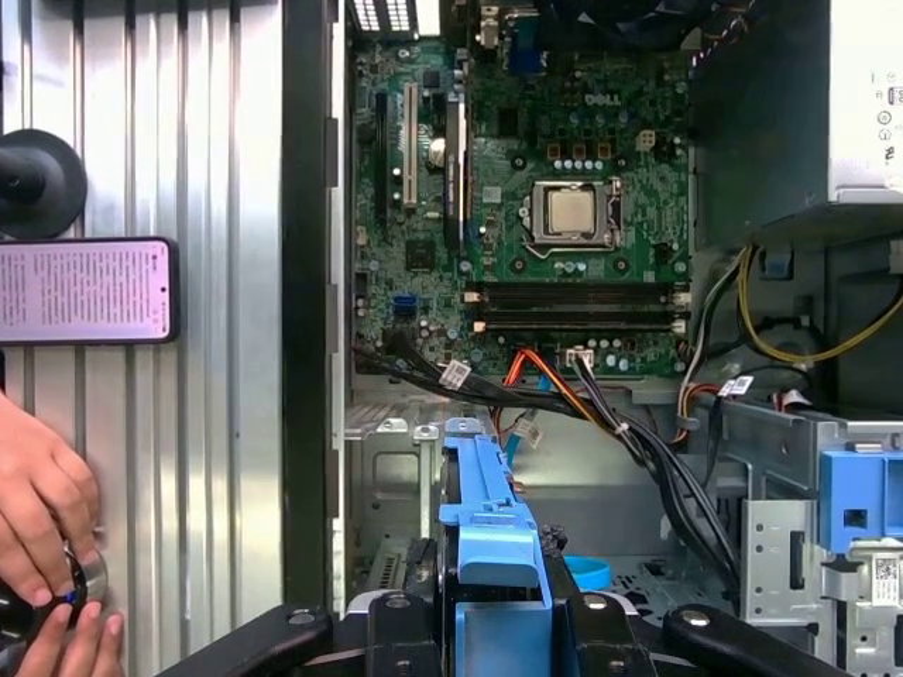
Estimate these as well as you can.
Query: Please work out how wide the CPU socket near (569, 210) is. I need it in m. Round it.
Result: 0.06 m
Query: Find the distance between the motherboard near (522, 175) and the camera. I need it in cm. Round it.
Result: 41 cm
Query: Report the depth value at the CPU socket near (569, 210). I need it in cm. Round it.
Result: 40 cm
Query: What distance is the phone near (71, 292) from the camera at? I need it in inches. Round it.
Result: 16 in
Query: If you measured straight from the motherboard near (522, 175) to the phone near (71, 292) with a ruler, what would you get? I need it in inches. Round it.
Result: 14 in
